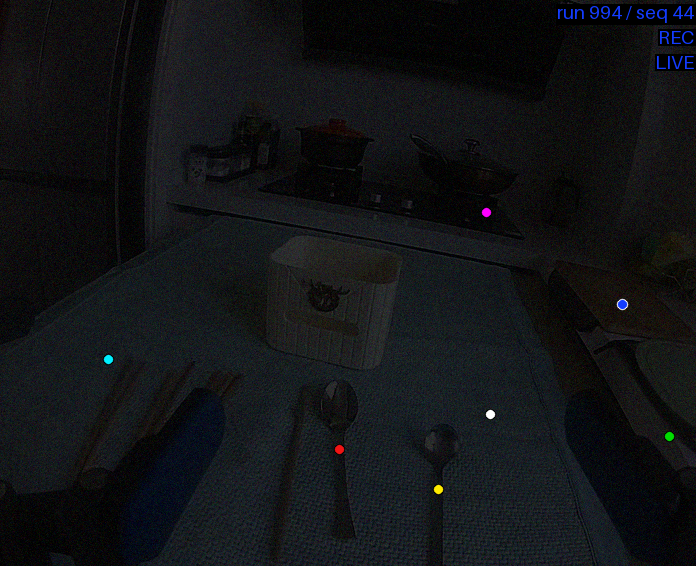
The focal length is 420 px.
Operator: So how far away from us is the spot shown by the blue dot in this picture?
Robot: Around 632 millimeters.
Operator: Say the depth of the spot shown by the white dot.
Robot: Close to 471 millimeters.
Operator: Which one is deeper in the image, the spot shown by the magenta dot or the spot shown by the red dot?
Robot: Farther: the spot shown by the magenta dot
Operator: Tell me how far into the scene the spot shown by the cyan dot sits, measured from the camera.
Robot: I'd estimate 460 millimeters.
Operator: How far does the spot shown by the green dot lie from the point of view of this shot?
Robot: Looks like 332 millimeters.
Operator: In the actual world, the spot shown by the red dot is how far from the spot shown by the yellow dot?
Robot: 106 millimeters or so.
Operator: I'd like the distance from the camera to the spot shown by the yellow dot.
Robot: Close to 354 millimeters.
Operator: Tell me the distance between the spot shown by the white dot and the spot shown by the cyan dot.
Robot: I'd say 486 millimeters.
